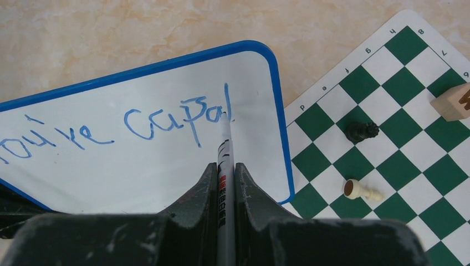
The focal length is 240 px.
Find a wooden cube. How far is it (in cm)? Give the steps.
Position in the image: (451, 105)
Endpoints: (449, 90), (458, 119)
Size in the image = √((458 - 449)² + (119 - 90)²) = 30 px
True size ≈ 3.5 cm
Depth = focal length · true size / size in the image = 240 · 3.5 / 30 = 28.0 cm
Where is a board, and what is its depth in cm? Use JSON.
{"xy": [379, 88], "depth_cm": 30.3}
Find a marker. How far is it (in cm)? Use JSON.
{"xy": [225, 167], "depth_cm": 12.8}
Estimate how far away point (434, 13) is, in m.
0.297
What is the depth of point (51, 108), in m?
0.186
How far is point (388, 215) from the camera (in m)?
0.294
